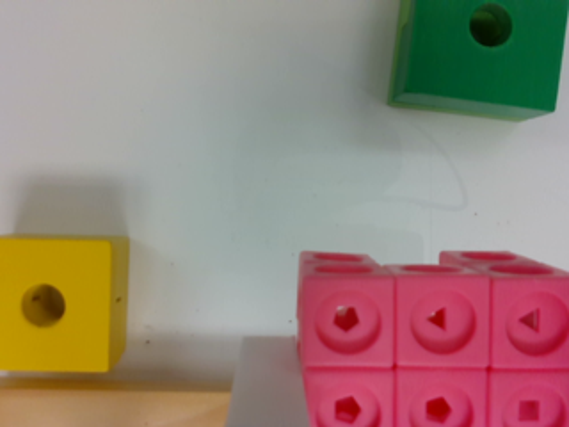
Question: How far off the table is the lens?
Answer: 23 cm

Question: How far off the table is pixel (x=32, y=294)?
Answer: 2 cm

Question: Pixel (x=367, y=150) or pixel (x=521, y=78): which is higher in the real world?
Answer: pixel (x=521, y=78)

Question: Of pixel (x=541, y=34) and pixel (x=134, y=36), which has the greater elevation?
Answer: pixel (x=541, y=34)

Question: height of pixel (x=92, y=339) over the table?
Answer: 3 cm

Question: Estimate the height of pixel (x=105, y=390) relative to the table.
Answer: 2 cm

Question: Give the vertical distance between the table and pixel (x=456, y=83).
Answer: 3 cm

